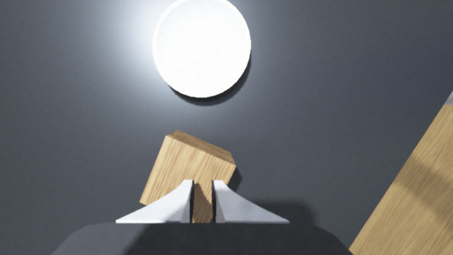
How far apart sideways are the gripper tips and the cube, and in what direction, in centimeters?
Approximately 1.0 centimeters to the left.
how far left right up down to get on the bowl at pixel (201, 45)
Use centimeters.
Just 0.1 centimeters to the left and 10.8 centimeters up.
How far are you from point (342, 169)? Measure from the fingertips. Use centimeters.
Around 15.0 centimeters to point (342, 169).
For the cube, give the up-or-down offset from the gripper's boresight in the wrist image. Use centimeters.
Offset is 1.1 centimeters up.
